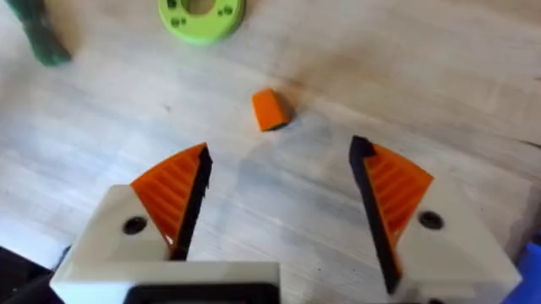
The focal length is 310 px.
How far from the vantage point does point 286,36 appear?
36.3 cm

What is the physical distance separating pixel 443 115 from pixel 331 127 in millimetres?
122

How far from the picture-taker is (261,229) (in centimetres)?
35.5

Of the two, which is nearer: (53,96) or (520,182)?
(520,182)

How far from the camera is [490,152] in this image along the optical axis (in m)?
0.335

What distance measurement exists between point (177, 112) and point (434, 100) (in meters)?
0.294

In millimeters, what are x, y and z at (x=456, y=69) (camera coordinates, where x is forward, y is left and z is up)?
(343, -202, 87)

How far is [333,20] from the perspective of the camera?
35.9 centimetres

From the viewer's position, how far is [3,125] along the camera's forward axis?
38.8cm

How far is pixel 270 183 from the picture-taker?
356mm

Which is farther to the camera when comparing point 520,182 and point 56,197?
point 56,197

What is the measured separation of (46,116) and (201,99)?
0.652 ft

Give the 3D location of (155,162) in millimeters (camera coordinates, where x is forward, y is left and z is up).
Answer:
(369, 141, -18)

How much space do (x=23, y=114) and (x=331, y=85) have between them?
38.3 cm

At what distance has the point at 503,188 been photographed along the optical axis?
0.333m

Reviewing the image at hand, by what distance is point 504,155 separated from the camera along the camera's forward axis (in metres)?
0.334

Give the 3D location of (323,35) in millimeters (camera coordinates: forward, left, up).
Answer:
(359, -57, 131)

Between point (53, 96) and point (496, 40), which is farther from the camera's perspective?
point (53, 96)

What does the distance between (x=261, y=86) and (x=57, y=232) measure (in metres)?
0.304

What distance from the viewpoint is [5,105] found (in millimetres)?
390

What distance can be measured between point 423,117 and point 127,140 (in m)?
0.345
